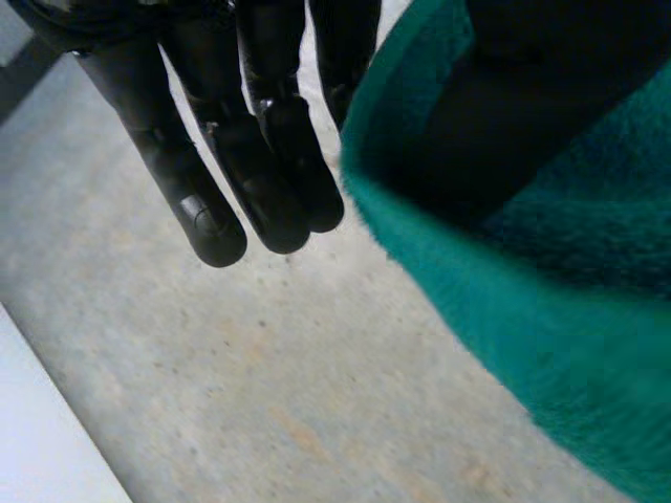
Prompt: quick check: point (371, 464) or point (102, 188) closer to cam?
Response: point (371, 464)

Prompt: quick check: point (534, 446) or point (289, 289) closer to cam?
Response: point (534, 446)

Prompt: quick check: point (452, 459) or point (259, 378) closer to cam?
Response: point (452, 459)

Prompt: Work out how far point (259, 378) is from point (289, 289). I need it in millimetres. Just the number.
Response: 131

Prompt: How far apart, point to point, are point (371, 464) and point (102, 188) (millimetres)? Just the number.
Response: 727

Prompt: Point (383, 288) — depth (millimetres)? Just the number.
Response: 553

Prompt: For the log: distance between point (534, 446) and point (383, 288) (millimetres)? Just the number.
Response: 247

